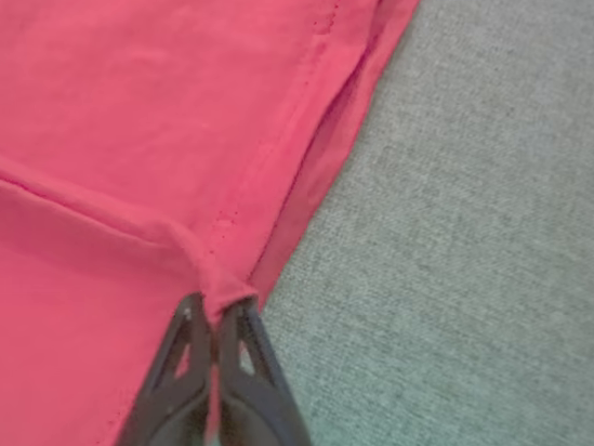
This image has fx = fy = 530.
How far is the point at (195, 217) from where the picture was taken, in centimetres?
13.8 centimetres
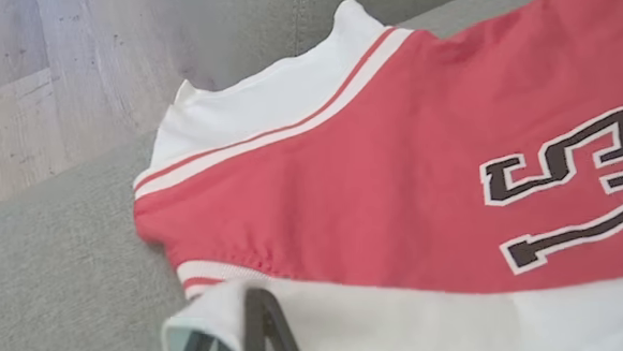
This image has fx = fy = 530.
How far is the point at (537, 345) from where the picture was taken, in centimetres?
11.9 centimetres
